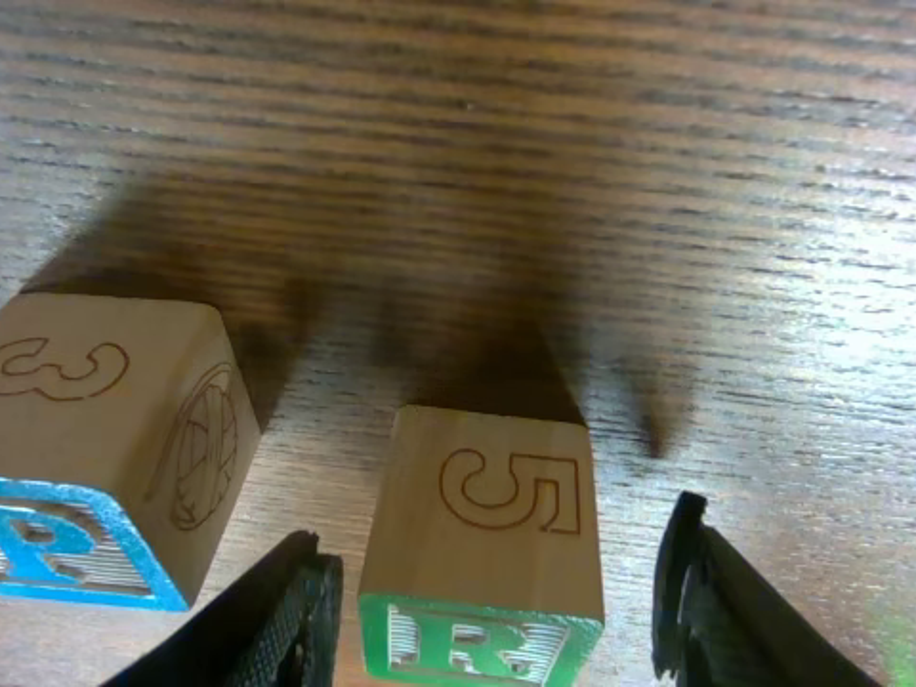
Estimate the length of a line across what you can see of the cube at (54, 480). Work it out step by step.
Actual size: about 4.0 cm
Opposite edges: (44, 598), (71, 296)
Size in pixels = sqrt((71 - 44)^2 + (598 - 296)^2) = 303 px
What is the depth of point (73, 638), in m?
0.18
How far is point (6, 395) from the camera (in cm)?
7.2
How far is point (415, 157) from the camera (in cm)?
6.8
